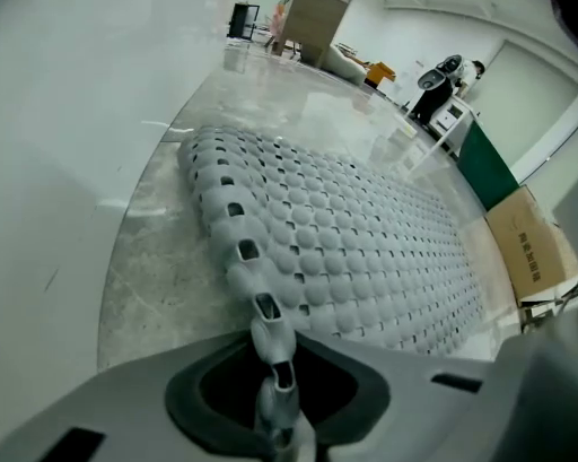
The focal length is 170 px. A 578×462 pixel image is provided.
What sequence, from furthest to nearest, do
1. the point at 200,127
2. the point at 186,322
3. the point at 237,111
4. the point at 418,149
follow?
the point at 418,149
the point at 237,111
the point at 200,127
the point at 186,322

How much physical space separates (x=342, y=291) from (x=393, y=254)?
0.293 ft

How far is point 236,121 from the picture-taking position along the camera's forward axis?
0.867 feet

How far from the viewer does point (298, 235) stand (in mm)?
140

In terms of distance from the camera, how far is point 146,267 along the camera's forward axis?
0.357 ft

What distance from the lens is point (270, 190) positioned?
151 mm

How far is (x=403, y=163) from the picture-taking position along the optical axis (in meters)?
0.467

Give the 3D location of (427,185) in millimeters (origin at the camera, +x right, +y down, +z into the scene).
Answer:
(437, -150, 462)

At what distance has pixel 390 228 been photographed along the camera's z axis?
8.01 inches

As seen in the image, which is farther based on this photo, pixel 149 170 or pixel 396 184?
pixel 396 184

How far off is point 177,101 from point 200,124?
111mm

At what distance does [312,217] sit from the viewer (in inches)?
5.97

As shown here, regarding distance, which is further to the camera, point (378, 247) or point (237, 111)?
point (237, 111)

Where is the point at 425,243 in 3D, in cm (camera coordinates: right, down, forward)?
(24.9, 1.8, 27.0)

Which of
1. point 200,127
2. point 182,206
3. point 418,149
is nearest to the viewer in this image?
point 182,206

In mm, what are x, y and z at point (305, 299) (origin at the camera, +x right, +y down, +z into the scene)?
(13, 52, 121)

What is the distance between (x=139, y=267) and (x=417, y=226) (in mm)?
410

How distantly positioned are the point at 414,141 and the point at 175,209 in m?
1.208

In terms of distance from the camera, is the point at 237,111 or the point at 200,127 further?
the point at 237,111

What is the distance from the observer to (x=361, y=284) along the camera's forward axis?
13.8 centimetres

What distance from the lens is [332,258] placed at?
0.462 feet

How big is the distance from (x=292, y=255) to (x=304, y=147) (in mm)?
223

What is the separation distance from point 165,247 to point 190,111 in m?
0.274
